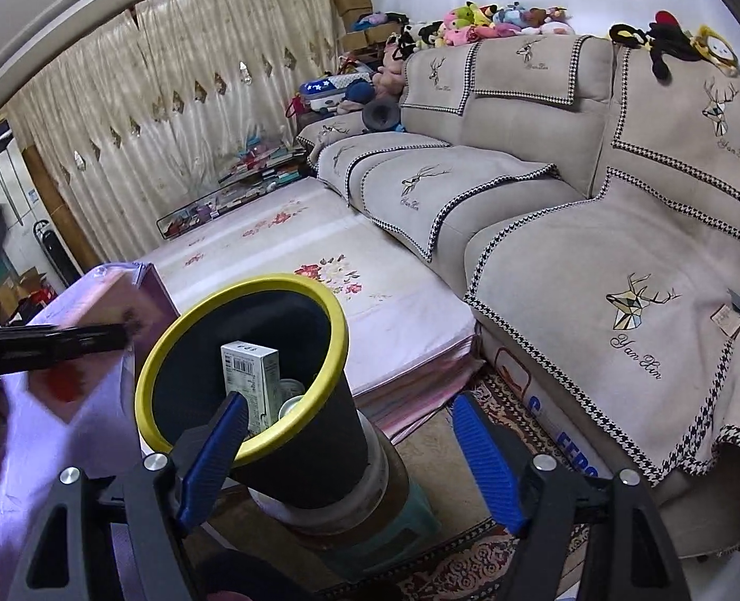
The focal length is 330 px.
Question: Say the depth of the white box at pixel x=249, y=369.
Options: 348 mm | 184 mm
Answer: 348 mm

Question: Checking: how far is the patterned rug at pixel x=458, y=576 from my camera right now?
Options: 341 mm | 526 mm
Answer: 526 mm

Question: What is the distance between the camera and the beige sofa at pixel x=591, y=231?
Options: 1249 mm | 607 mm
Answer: 607 mm

